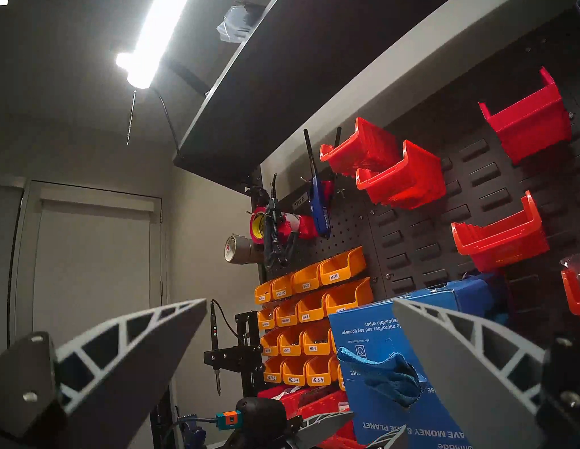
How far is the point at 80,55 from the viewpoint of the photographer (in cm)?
156.6

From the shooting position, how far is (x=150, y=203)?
237.0 cm

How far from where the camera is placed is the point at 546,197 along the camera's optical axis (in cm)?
36.9

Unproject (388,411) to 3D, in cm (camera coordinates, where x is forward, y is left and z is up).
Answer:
(30.0, -11.7, -22.4)

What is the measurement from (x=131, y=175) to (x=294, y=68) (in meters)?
2.233

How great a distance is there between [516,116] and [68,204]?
2.636 m

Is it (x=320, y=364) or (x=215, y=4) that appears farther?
(x=215, y=4)

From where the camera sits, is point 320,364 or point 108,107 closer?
point 320,364

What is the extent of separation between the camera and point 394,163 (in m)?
0.571

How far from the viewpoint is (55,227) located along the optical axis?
1.883m

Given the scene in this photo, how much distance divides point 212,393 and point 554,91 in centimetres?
191.9

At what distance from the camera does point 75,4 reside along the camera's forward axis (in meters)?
1.229

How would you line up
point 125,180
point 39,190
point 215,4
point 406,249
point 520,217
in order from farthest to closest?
point 125,180 > point 39,190 > point 215,4 > point 406,249 > point 520,217

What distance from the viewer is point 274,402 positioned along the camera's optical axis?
23.0cm

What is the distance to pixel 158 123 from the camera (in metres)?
2.319

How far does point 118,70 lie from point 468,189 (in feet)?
7.358

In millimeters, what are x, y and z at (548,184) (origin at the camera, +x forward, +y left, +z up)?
(367, -408, 65)

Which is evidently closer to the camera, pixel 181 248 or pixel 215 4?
pixel 215 4

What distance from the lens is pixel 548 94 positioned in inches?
10.76

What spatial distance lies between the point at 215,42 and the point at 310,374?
1866 mm

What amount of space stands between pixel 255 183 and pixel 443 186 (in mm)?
759

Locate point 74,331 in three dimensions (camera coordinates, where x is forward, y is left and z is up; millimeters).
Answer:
(1728, 1512, -747)

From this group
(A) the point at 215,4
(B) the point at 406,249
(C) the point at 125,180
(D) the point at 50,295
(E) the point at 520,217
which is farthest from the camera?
(C) the point at 125,180
